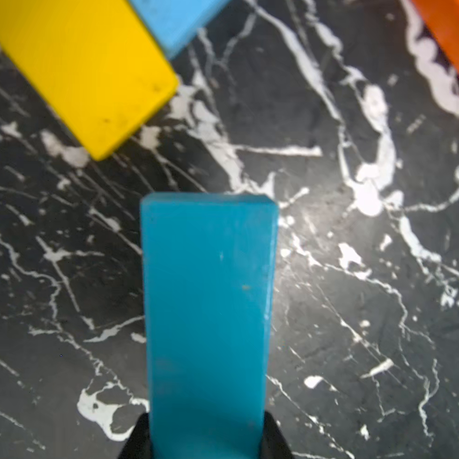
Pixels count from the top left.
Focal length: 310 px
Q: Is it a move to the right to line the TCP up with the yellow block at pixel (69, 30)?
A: No
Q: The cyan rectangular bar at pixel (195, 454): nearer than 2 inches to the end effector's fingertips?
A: Yes
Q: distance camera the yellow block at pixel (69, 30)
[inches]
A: 2.8 inches
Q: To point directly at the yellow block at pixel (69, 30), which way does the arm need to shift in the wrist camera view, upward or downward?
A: Up
